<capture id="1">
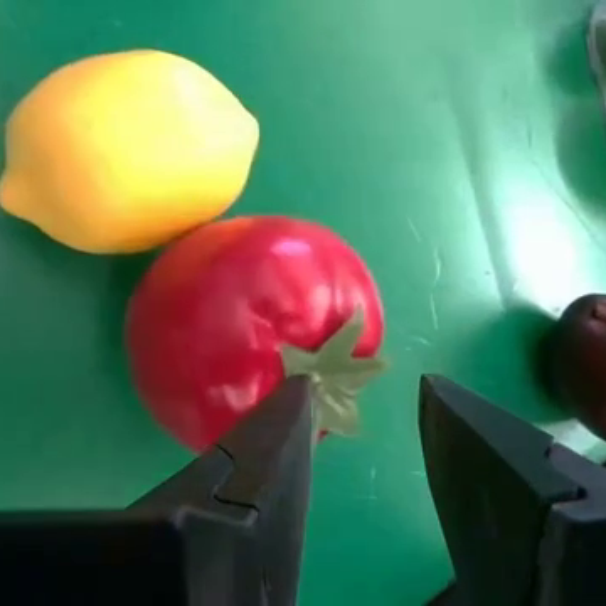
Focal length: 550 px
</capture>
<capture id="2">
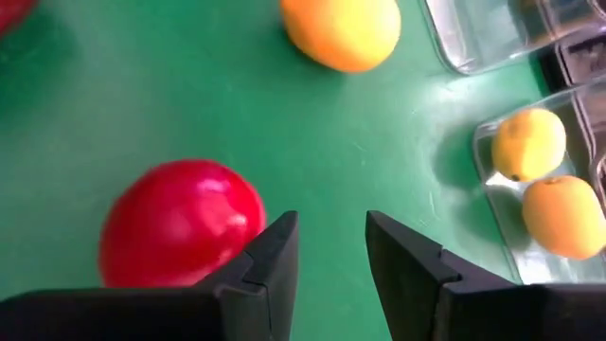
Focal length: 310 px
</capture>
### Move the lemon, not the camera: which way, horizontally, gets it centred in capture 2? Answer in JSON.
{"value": "left"}

